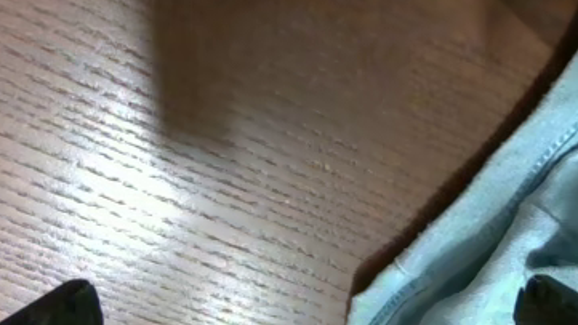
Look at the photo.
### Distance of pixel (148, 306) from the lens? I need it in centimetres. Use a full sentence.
Along the camera's viewing axis, pixel (148, 306) is 15.6 centimetres out.

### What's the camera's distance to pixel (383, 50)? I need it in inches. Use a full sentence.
Measured from the camera, pixel (383, 50) is 5.1 inches away.

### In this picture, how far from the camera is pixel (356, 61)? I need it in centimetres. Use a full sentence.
The depth of pixel (356, 61) is 13.0 centimetres.

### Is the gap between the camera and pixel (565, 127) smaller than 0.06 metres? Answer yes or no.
No

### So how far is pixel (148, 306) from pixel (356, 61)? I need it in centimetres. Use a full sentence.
Pixel (148, 306) and pixel (356, 61) are 9.2 centimetres apart.

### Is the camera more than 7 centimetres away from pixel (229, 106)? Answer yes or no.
Yes

